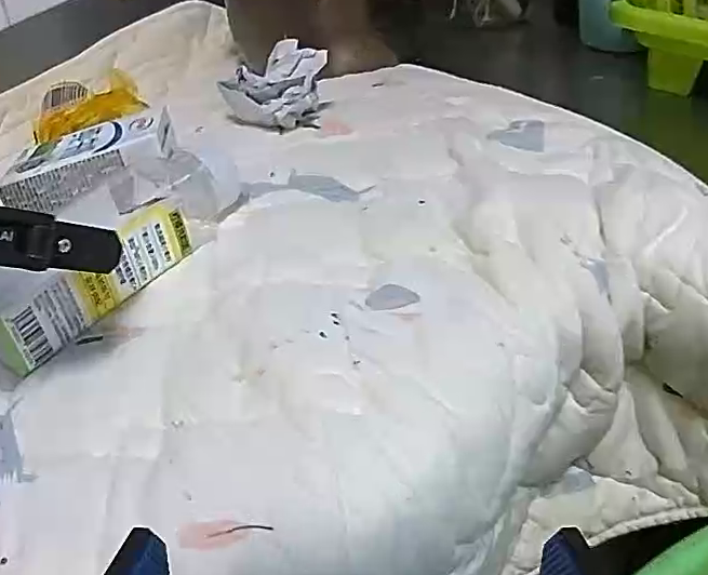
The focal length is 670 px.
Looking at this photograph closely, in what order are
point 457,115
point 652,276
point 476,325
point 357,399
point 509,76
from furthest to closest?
point 509,76 > point 457,115 > point 652,276 > point 476,325 > point 357,399

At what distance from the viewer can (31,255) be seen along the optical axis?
20.6cm

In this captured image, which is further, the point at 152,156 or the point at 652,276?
the point at 152,156

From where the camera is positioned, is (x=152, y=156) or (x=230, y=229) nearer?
(x=230, y=229)

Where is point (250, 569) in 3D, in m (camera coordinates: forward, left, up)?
(0.180, 0.031, -0.082)

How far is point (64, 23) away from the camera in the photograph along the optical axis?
22.00 inches

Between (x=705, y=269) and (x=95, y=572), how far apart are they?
269mm

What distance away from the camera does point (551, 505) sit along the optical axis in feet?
1.19

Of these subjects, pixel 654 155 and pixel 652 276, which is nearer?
pixel 652 276

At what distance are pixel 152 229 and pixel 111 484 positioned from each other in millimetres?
135

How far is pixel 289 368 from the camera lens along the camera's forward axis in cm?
24.6

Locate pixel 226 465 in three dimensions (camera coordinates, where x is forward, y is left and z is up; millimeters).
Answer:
(213, 43, -59)

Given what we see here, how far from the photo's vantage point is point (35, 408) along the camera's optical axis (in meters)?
0.25

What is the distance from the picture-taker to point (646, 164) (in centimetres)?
32.8

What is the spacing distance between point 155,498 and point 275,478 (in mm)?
42

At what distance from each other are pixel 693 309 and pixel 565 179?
0.316 feet

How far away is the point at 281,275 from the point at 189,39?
1.459 ft

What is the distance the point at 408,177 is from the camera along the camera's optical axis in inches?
14.06

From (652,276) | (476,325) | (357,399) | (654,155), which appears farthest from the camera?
(654,155)

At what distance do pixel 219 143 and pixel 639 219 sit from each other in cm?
28.6

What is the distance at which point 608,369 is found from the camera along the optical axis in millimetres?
279

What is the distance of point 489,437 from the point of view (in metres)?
0.23

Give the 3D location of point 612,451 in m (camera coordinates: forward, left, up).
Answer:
(0.350, -0.147, -0.090)
